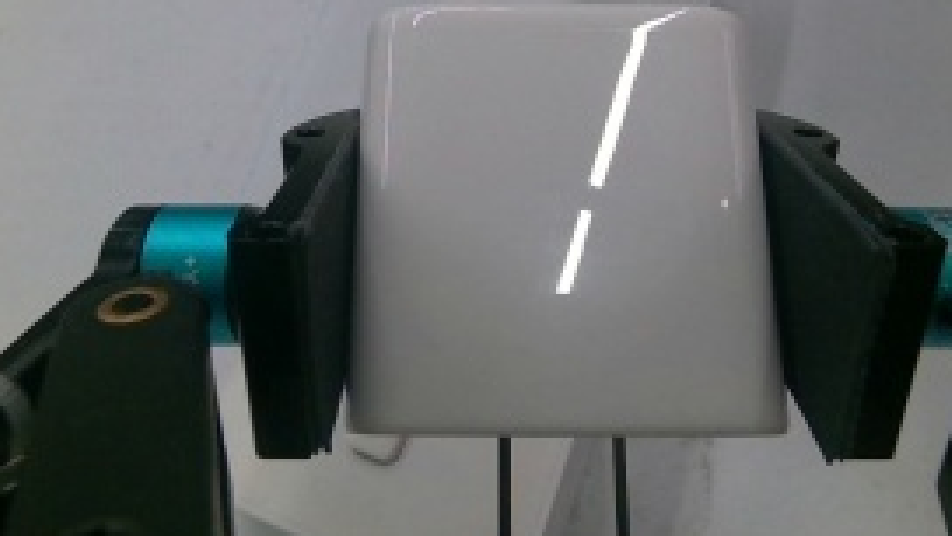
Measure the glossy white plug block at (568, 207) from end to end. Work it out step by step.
True size ~ 5.1 cm
Edge pixels: (568, 8), (568, 432)
Size in pixels = 432 - 8 = 424 px
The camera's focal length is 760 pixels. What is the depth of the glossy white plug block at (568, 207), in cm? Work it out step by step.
Distance from the camera = focal length * true size / size in pixels = 760 * 5.1 / 424 = 9.1 cm
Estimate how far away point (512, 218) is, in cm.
9.1
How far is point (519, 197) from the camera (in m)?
0.09
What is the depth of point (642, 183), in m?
0.09
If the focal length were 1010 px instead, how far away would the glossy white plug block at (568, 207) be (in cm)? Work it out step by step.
Distance from the camera = focal length * true size / size in pixels = 1010 * 5.1 / 424 = 12.1 cm
